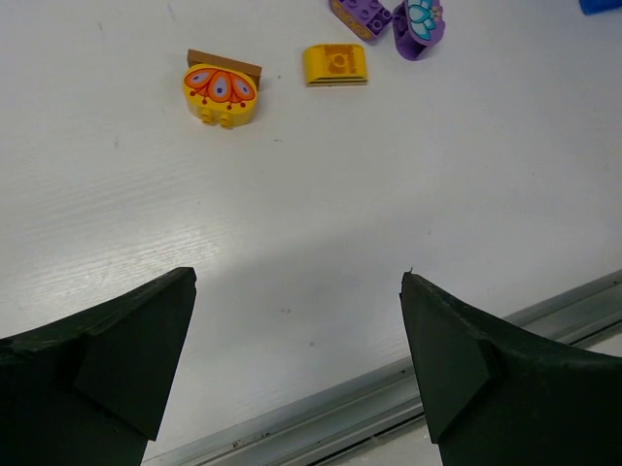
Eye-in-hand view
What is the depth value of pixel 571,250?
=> Roughly 424 mm.
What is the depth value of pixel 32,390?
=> Roughly 64 mm.
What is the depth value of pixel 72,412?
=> Roughly 75 mm.
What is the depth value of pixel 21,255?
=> Roughly 312 mm.
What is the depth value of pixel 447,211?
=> Roughly 395 mm.
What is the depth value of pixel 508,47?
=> Roughly 423 mm.
